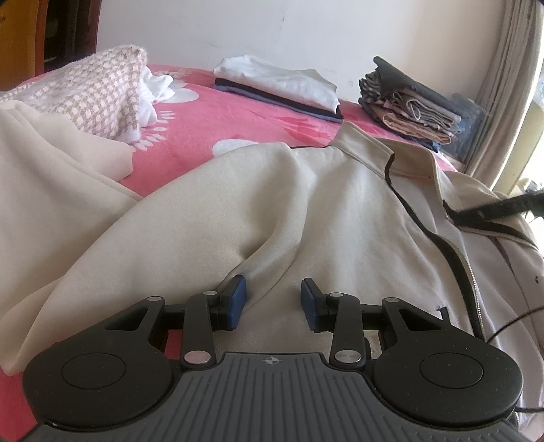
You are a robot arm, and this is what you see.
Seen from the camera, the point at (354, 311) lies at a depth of 89 millimetres.
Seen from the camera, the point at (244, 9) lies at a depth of 1017 millimetres.
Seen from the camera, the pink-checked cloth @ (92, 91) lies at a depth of 191 millimetres.
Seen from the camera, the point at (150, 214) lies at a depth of 130 millimetres.
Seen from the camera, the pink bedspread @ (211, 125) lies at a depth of 341 millimetres.
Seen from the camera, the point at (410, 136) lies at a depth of 583 millimetres.
